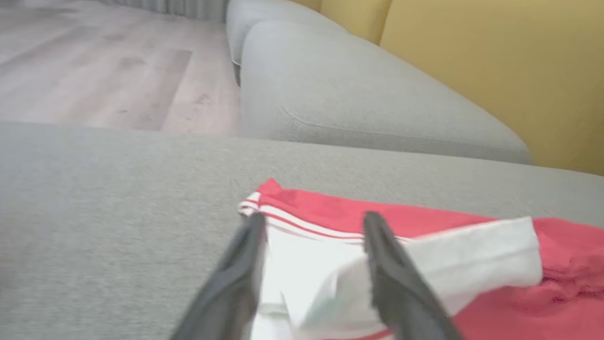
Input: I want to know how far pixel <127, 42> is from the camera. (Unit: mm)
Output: Roughly 2054 millimeters from the viewpoint.
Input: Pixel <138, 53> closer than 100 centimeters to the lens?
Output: No.
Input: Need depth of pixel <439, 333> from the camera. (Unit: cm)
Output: Pixel <439, 333> sits about 6.7 centimeters away.
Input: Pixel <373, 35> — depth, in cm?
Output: 164.4 centimeters.
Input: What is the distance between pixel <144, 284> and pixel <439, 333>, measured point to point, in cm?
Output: It comes to 15.8 centimeters.
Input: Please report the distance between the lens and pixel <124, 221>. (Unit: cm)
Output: 21.4 centimeters from the camera.
